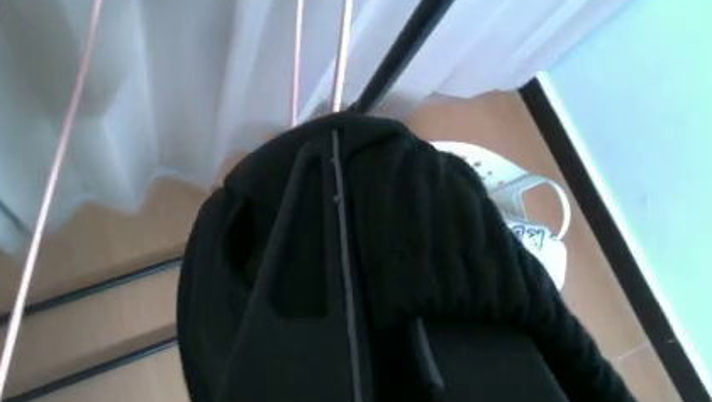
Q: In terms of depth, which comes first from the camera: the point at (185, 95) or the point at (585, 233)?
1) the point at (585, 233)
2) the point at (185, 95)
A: 2) the point at (185, 95)
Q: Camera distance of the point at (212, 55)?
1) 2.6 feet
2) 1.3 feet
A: 1) 2.6 feet
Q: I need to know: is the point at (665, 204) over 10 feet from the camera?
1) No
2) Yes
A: 1) No
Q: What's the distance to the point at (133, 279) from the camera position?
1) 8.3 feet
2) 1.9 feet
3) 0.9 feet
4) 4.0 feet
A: 4) 4.0 feet
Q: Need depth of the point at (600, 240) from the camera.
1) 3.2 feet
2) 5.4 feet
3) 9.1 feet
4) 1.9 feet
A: 2) 5.4 feet
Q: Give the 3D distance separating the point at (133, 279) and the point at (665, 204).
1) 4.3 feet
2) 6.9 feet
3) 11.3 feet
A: 1) 4.3 feet
